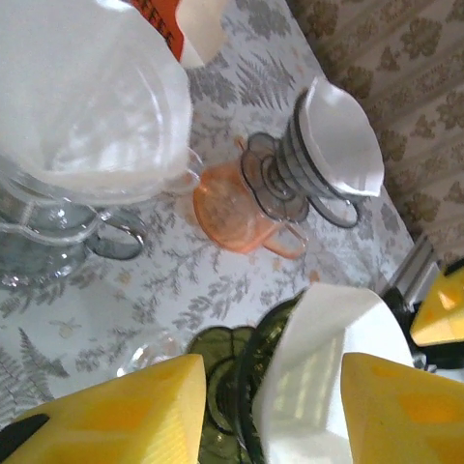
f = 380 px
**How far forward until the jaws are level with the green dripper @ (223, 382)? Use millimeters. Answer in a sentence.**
In the gripper's forward direction, the gap from the tips to the green dripper @ (223, 382) measures 107 mm.

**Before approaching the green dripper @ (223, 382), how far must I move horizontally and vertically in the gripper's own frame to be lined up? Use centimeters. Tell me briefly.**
It's 3.0 cm left and 12.1 cm down.

